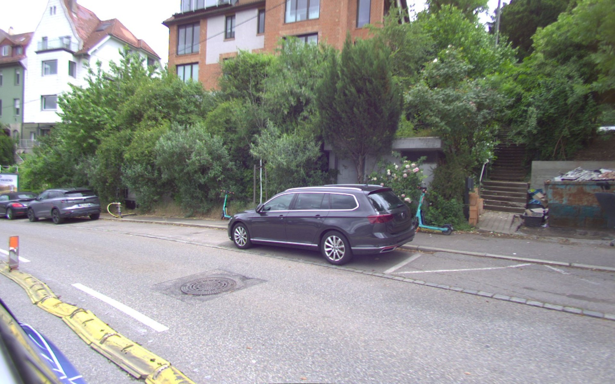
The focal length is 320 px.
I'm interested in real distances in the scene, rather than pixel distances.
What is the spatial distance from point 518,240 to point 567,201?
7.37 feet

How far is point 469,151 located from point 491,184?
387cm

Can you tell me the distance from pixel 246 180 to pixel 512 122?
39.0ft

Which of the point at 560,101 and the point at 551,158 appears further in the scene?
the point at 551,158

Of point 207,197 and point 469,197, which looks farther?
point 207,197

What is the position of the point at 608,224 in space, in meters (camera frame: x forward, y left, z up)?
(8.04, -7.69, -0.81)

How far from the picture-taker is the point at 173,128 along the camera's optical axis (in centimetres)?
1453

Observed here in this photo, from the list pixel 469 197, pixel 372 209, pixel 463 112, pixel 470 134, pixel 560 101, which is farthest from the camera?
pixel 560 101

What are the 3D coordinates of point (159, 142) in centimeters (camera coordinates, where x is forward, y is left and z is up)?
(1398, 627, 205)

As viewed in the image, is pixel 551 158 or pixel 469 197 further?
pixel 551 158

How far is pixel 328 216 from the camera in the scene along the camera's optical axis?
6191 mm

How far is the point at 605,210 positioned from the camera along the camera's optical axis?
25.5 feet

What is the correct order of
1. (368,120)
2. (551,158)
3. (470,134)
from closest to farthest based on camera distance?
(368,120) < (470,134) < (551,158)

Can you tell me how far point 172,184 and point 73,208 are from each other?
4723 mm

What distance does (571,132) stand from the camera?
11.9m

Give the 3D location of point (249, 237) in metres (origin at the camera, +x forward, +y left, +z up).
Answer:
(7.59, 1.26, -1.07)

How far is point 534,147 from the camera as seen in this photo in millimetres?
13115

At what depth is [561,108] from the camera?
12.0 meters

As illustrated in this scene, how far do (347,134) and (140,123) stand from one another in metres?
13.6

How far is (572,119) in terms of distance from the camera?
39.5ft

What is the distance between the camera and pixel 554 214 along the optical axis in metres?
10.4

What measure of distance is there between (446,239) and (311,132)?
5610 millimetres

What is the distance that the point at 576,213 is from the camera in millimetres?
8249
